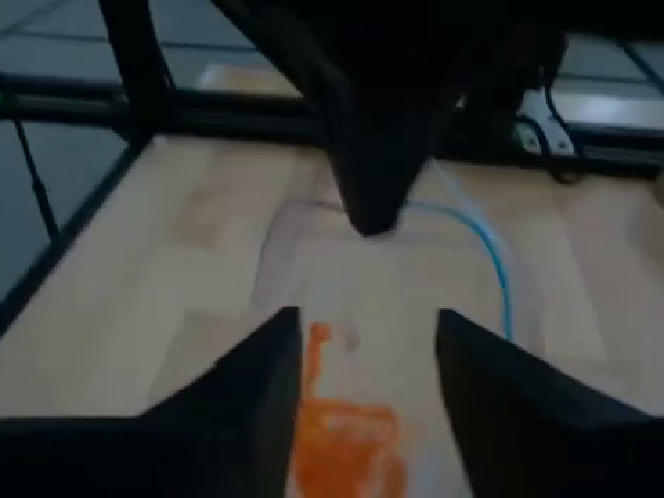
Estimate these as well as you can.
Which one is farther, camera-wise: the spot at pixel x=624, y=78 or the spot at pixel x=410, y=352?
The spot at pixel x=624, y=78.
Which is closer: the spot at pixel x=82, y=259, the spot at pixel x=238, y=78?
The spot at pixel x=82, y=259.
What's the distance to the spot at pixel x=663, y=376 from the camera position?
11.9 inches.
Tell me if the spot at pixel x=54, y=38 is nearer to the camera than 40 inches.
No.
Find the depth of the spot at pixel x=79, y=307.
12.8 inches.
